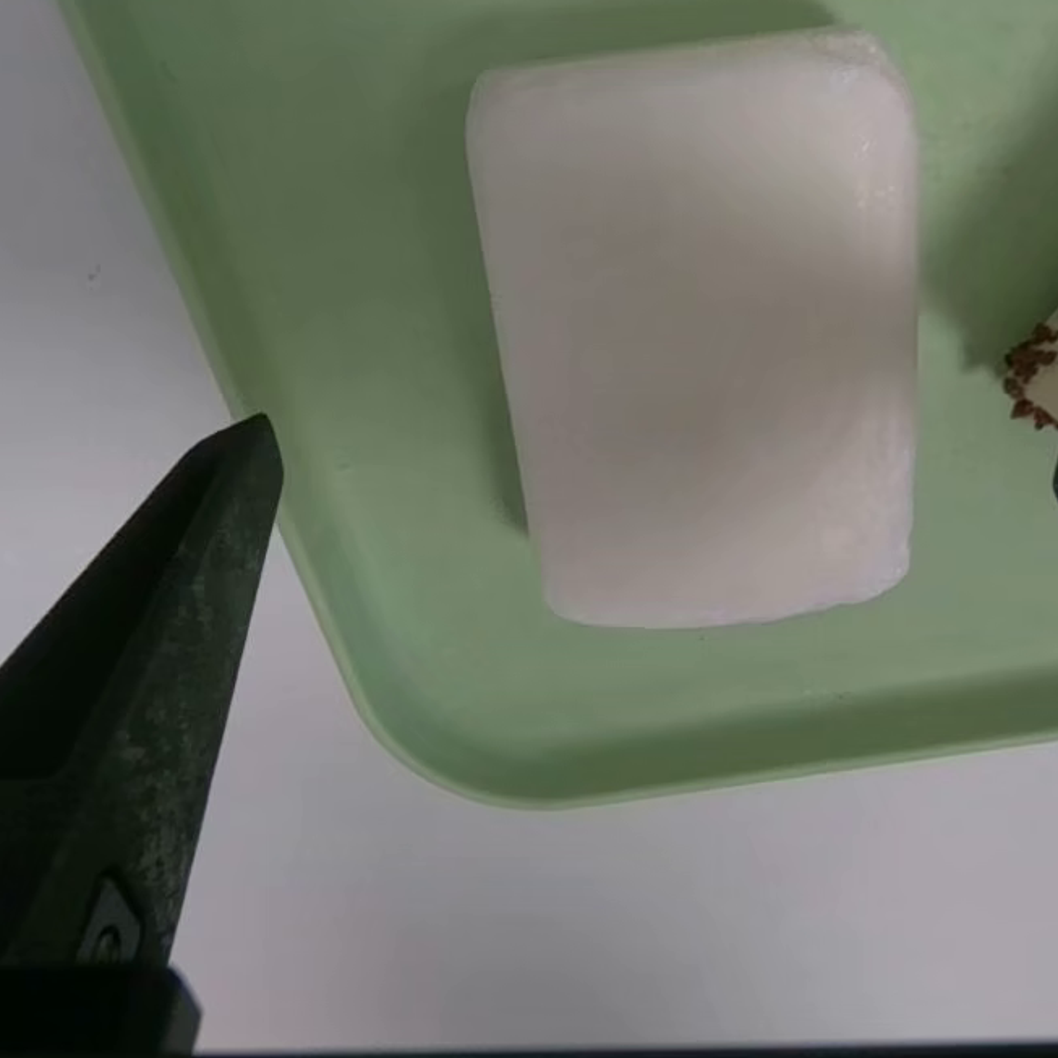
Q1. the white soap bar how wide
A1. 5.7 cm

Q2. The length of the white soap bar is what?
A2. 8.4 cm

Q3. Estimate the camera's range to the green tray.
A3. 17.9 cm

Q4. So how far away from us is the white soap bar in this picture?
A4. 14.3 cm

